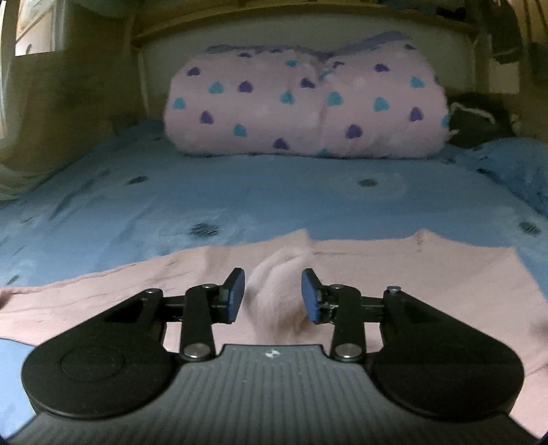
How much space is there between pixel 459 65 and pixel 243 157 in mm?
1254

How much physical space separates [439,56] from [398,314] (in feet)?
4.739

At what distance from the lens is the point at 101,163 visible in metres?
0.841

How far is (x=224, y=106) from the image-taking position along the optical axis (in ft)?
2.127

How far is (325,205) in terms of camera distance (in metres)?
0.434

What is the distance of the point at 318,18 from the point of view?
0.944 m

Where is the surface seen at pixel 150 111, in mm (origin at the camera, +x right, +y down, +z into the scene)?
(-736, -622, 1320)

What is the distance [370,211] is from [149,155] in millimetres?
822

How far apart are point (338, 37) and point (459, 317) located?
124.8 cm

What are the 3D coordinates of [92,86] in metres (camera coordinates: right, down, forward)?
(-0.827, -0.591, 0.838)

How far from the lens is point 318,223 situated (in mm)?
382

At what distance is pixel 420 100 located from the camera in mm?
540

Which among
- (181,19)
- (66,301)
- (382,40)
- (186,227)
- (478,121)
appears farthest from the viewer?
(181,19)

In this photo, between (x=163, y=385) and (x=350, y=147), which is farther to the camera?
(x=350, y=147)

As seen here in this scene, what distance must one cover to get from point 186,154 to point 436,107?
0.784 m

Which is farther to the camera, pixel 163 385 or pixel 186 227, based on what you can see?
pixel 186 227

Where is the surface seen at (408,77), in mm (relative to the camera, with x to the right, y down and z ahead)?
(358, -367, 541)

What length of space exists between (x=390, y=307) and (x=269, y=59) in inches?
29.73

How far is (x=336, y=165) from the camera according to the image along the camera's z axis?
2.064ft

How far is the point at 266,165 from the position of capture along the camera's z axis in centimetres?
64.8

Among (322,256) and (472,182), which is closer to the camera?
(322,256)

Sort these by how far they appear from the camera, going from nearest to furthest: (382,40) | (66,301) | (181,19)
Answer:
(66,301), (382,40), (181,19)

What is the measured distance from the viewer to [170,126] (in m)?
0.715
